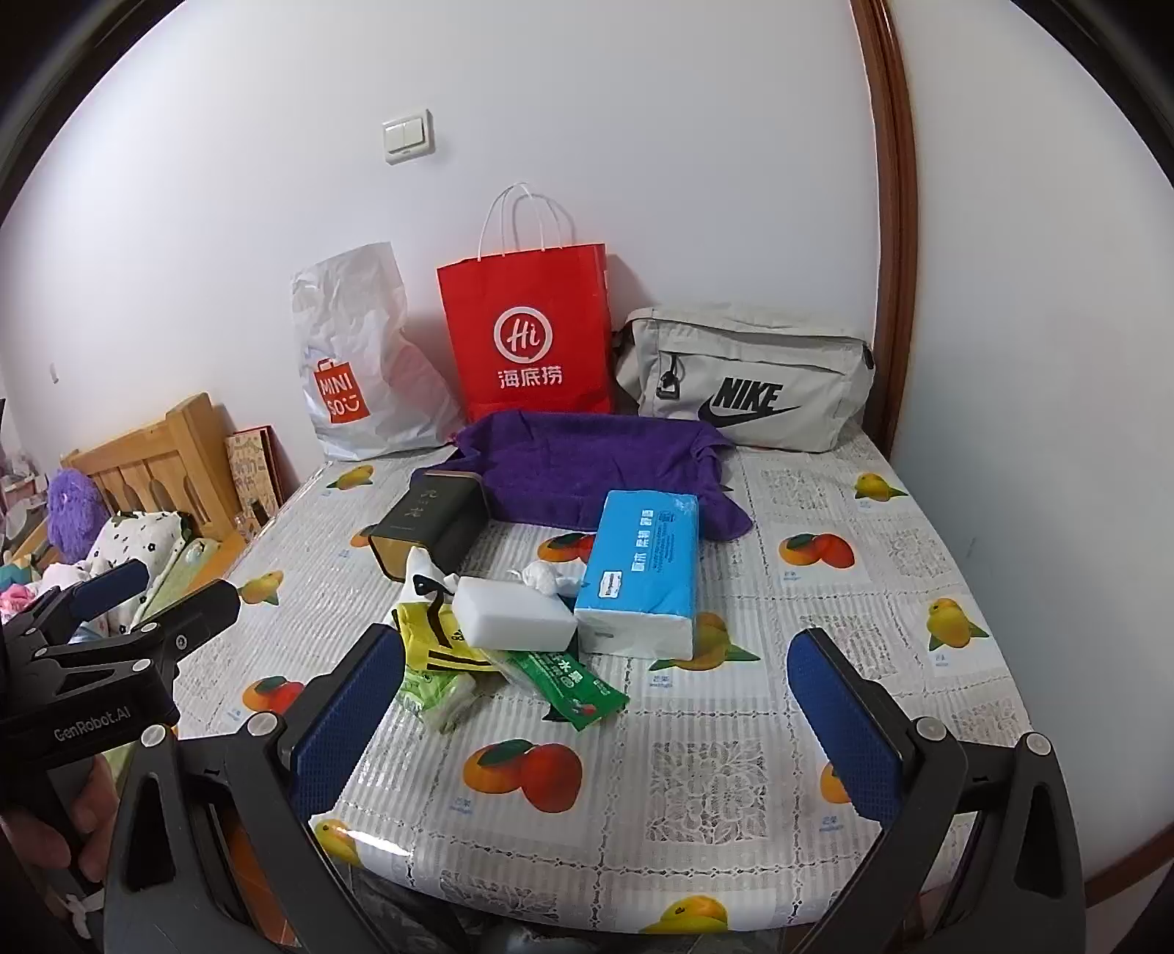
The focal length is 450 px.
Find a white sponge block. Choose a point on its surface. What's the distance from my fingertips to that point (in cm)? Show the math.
Where the fingertips would meet: pixel (600, 623), depth ≈ 12.9 cm
White sponge block: pixel (499, 614), depth ≈ 28.9 cm
Forward = object depth − fingertip depth = 28.9 − 12.9 = 16.0 cm
Right of the fingertips ≈ -6.6 cm
Down from the fingertips ≈ 4.0 cm
Total distance = √(forward² + right² + down²) = √(16.0² + (-6.6)² + 4.0²) = 17.8 cm
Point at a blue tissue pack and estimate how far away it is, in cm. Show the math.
Pixel: (637, 597)
Edge pixels: (586, 570), (695, 577)
Apparent span = √((695 − 586)² + (577 − 570)²) = 109 px
Actual span ≈ 8.5 cm
Depth = focal length × actual span ÷ apparent span = 450 × 8.5 ÷ 109 = 35.1 cm
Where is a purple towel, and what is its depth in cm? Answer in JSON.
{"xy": [548, 468], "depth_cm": 59.6}
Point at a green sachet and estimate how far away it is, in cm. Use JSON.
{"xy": [560, 677], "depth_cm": 30.9}
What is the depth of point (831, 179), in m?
0.532
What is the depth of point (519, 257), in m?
0.546
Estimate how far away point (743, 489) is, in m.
0.526
